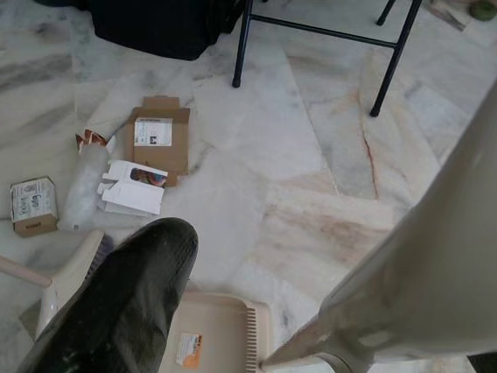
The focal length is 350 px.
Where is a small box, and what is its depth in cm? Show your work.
Location: (33, 205)
Edge pixels: (31, 179), (35, 235)
Apparent span = sqrt((35 - 31)^2 + (235 - 179)^2) = 56 px
Actual span: about 13.1 cm
Distance = focal length * actual span / apparent span = 350 * 13.1 / 56 = 81.9 cm
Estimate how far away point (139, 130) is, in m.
0.843
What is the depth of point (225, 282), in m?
0.761
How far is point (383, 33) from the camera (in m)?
1.079
